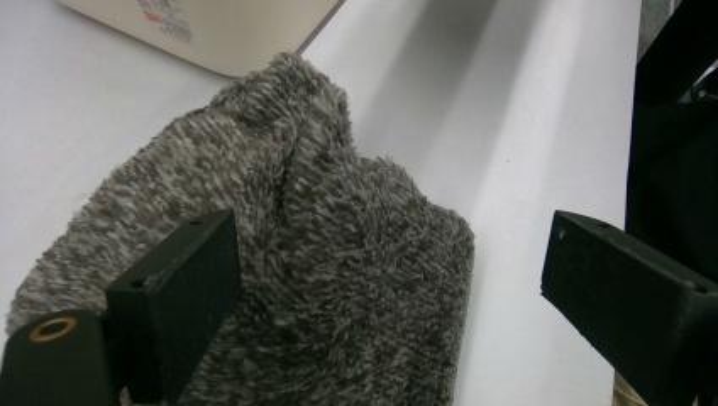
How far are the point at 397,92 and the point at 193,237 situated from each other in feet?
0.56

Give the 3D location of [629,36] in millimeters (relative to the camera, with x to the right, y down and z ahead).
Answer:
(188, -117, 254)

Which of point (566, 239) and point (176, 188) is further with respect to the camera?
point (176, 188)

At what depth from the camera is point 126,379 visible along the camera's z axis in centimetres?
6.1

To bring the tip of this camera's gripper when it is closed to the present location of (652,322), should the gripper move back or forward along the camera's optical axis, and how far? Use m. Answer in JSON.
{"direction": "back", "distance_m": 0.056}

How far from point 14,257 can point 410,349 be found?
177 mm

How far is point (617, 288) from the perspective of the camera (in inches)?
2.51

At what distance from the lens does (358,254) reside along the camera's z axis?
105 millimetres

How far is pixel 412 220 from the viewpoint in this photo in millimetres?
122

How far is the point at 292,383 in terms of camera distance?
10.4 cm

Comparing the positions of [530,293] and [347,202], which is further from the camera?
[530,293]

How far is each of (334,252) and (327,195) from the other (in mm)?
16

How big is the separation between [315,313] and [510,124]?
16.9 centimetres

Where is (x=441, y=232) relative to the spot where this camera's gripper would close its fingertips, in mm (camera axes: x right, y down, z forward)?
(19, 3, 17)

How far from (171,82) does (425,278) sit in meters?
0.18

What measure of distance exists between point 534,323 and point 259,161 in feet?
0.46

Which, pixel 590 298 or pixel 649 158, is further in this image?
pixel 649 158

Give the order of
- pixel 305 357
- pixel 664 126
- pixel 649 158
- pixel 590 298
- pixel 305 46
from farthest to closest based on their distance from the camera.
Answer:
pixel 664 126, pixel 649 158, pixel 305 46, pixel 305 357, pixel 590 298

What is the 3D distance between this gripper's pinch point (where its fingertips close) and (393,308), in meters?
0.03

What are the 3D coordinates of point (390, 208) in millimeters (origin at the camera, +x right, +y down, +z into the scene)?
(10, 2, 117)

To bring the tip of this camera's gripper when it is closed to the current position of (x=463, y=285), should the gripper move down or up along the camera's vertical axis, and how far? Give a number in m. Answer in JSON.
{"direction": "down", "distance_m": 0.025}

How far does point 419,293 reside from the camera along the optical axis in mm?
125

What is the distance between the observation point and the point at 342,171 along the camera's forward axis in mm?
105

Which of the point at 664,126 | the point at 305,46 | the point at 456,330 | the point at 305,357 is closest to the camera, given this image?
the point at 305,357

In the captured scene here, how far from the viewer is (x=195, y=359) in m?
0.07

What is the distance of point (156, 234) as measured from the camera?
11.4cm

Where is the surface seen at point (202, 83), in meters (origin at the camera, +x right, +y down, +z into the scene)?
(-0.090, -0.069, 0.210)
